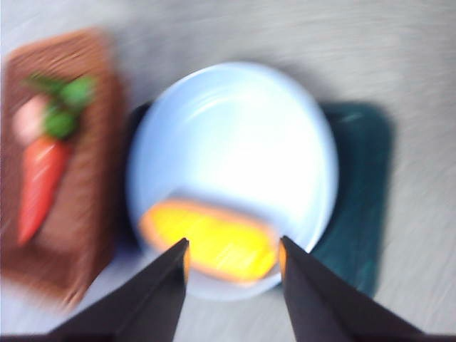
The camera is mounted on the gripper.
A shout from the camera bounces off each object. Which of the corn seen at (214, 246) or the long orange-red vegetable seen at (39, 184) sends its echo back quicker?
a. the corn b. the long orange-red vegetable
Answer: a
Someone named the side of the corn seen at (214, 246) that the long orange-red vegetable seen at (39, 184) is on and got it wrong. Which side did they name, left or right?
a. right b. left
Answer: a
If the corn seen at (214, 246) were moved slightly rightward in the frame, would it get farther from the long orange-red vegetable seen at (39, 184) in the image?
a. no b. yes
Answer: b
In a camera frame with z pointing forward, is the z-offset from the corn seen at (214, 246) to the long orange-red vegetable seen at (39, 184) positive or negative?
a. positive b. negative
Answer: a
